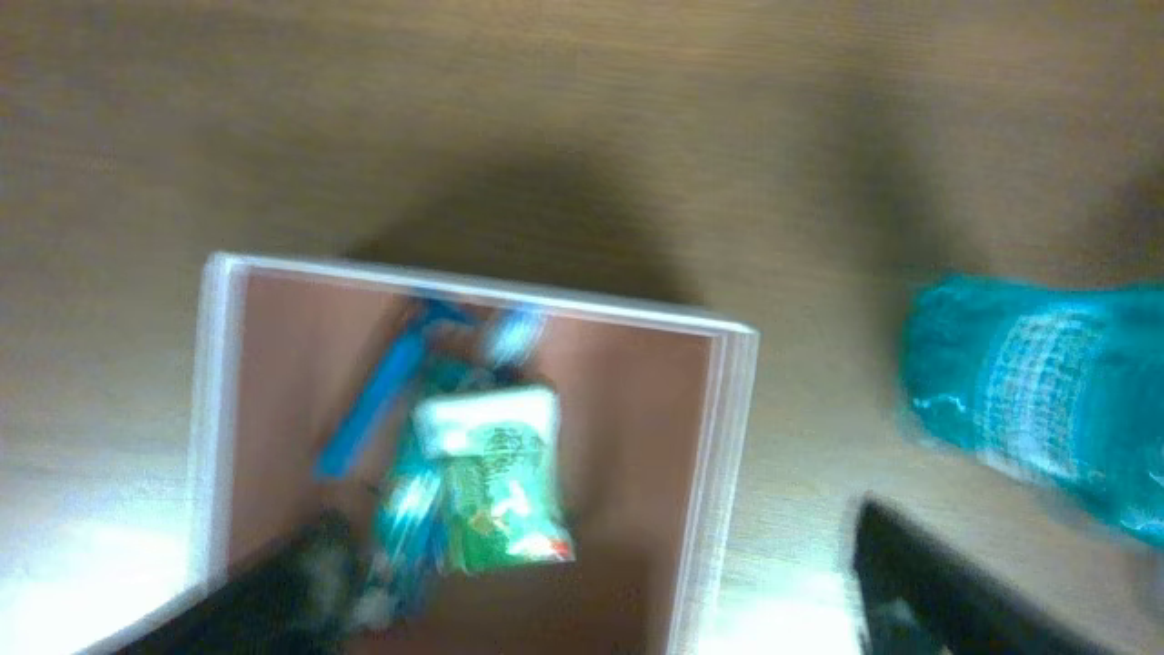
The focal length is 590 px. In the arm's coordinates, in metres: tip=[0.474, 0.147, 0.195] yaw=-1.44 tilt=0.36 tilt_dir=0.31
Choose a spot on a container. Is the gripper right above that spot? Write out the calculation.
Container: at (644, 362)
Going straight down, the gripper lands at: (606, 364)
Gap right in the image ~ 0.019 m
Gap up in the image ~ 0.000 m
Image right, in the arm's axes = (cos(yaw), sin(yaw)) = (cos(-1.44), sin(-1.44)) = (0.130, -0.991)
Image up, in the arm's axes = (-sin(yaw), cos(yaw)) = (0.991, 0.130)
Move = gap right * image right + gap up * image up = 0.019 * (0.130, -0.991) + 0.000 * (0.991, 0.130) = (0.002, -0.019) m
Target = tip + move = (0.474, 0.147) + (0.002, -0.019) = (0.476, 0.128) m
Distance to move = sqrt(0.002**2 + (-0.019)**2) = 0.019 m
Lined up (within 0.02 m)? 0.019 < 0.02, so yes
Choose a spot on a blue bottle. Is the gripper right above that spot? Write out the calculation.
Blue bottle: at (1032, 362)
Going straight down, the gripper lands at: (606, 364)
Gap right in the image ~ 0.152 m
Gap up in the image ~ 0.013 m
Image right, in the arm's axes = (cos(yaw), sin(yaw)) = (cos(-1.44), sin(-1.44)) = (0.130, -0.991)
Image up, in the arm's axes = (-sin(yaw), cos(yaw)) = (0.991, 0.130)
Move = gap right * image right + gap up * image up = 0.152 * (0.130, -0.991) + 0.013 * (0.991, 0.130) = (0.033, -0.149) m
Target = tip + move = (0.474, 0.147) + (0.033, -0.149) = (0.507, -0.002) m
Distance to move = sqrt(0.033**2 + (-0.149)**2) = 0.153 m
Lined up (within 0.02 m)? 0.153 >= 0.02, so no
